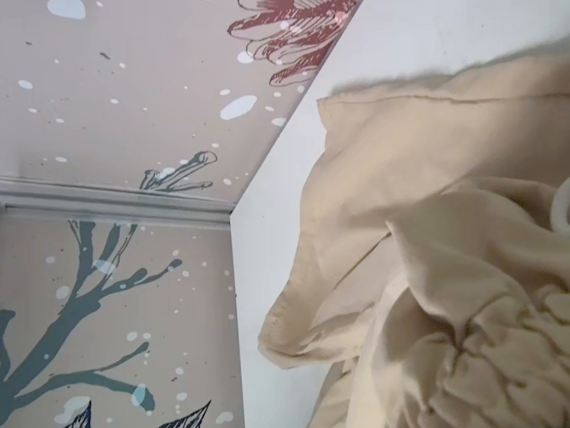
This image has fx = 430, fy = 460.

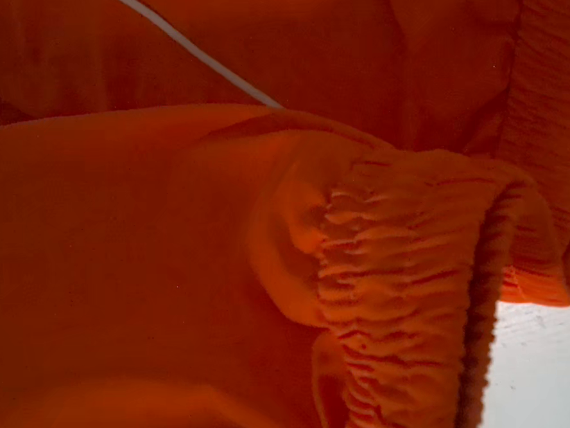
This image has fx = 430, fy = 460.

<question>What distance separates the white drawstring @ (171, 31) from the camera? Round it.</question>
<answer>~31 centimetres</answer>
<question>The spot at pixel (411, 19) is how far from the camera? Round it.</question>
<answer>~20 centimetres</answer>
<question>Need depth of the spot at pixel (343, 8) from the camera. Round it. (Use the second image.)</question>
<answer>~22 centimetres</answer>
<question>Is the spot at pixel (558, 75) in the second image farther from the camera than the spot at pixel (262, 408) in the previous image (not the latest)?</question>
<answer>No</answer>
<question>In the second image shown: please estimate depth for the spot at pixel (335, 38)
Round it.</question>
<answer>~23 centimetres</answer>
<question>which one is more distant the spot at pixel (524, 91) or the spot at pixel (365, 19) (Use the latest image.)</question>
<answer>The spot at pixel (365, 19)</answer>
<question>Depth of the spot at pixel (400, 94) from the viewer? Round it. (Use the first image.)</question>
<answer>~36 centimetres</answer>
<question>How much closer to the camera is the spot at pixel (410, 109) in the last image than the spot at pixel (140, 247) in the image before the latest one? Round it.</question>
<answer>64 centimetres</answer>
